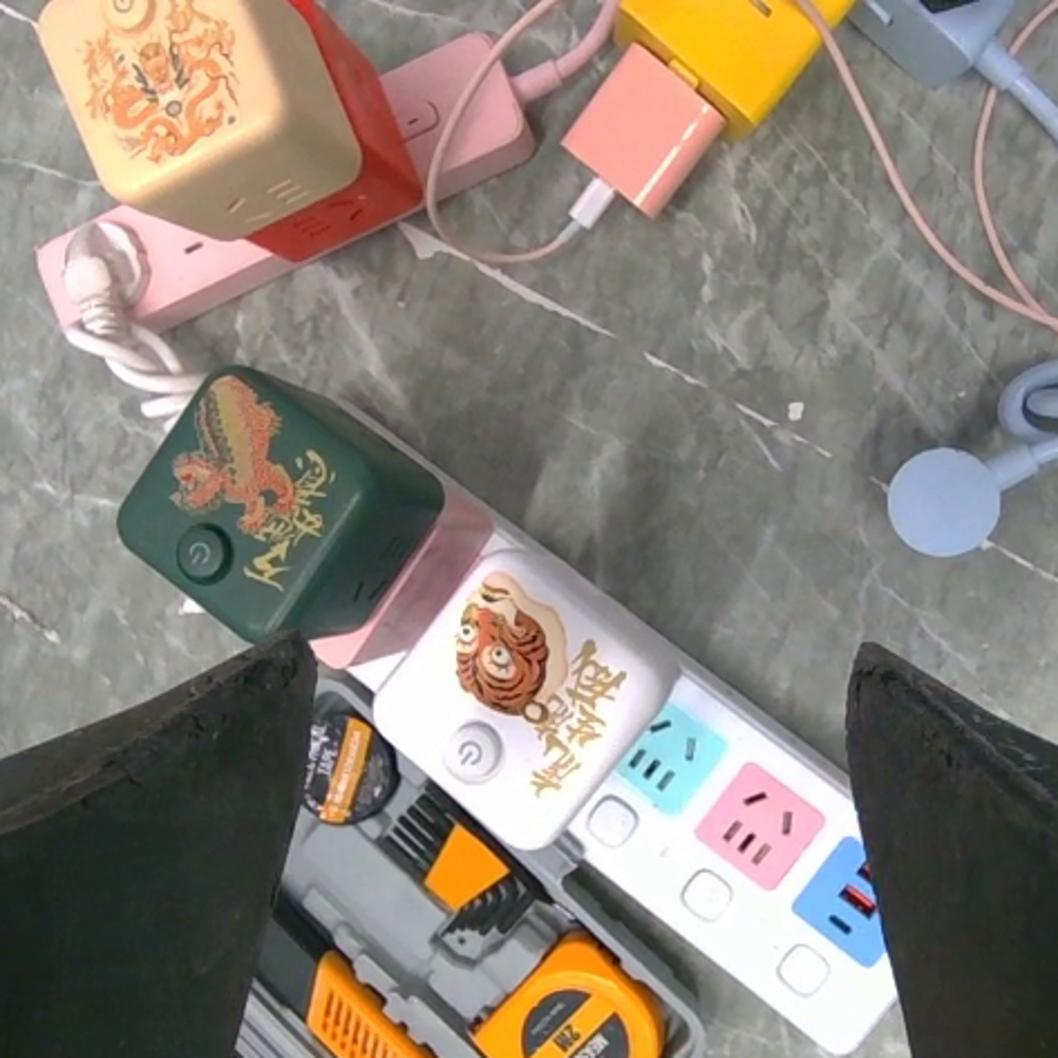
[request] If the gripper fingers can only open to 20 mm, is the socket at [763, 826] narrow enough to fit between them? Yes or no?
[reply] No.
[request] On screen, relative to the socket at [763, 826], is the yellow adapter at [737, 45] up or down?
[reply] up
